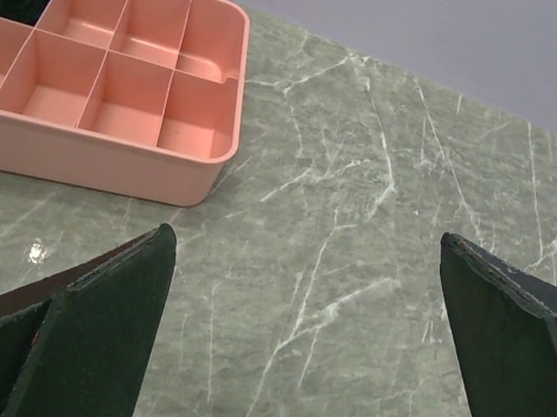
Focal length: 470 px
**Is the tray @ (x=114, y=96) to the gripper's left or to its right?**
left

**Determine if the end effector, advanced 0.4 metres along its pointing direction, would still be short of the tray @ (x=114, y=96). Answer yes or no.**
no

